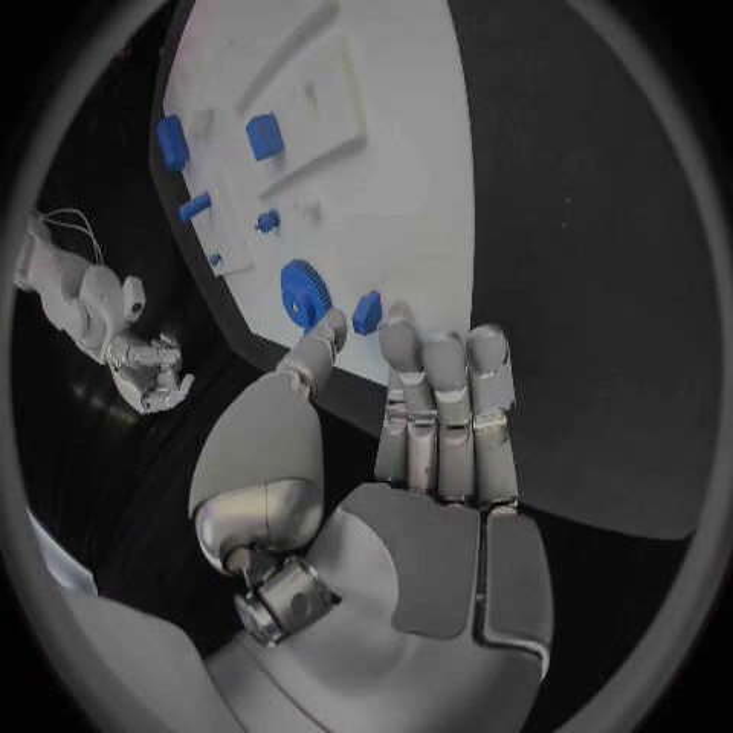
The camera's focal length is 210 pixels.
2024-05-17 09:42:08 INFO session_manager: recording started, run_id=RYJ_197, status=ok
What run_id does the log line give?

RYJ_197

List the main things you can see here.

Robot hands, blue gear, other blue parts, white board, dark table

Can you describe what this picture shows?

A grey robot hand reaches over a white board holding several blue parts, including a gear, while another robot hand is visible off to the left.

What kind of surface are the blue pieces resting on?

They are on a white board or sheet that lies on a dark surface.

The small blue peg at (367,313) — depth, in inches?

5.2 in

